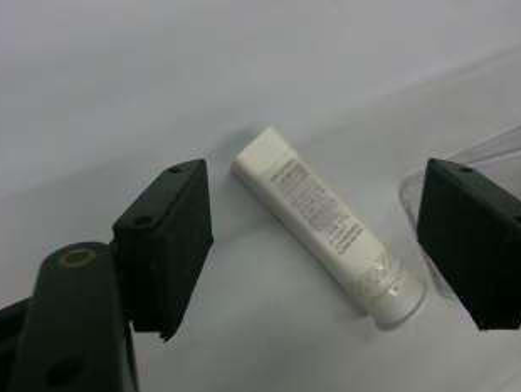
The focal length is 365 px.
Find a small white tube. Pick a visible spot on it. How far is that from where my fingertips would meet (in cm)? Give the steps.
Where the fingertips would meet: pixel (323, 223), depth ≈ 11.2 cm
Small white tube: pixel (326, 226), depth ≈ 13.1 cm
Forward = object depth - fingertip depth = 13.1 - 11.2 = 1.9 cm
Right of the fingertips ≈ 0.3 cm
Down from the fingertips ≈ 0.2 cm
Straight-line distance = √(forward² + right² + down²) = √(1.9² + 0.3² + 0.2²) = 1.9 cm
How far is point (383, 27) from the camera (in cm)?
17.1
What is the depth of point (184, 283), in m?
0.087
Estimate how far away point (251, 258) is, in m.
0.145
